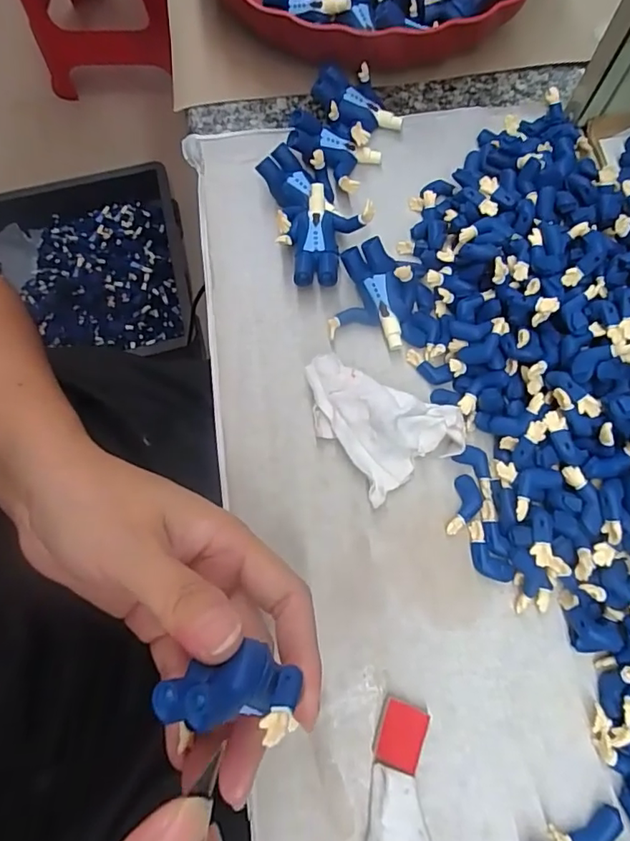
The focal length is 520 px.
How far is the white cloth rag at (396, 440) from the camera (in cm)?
25.5
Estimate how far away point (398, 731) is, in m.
0.212
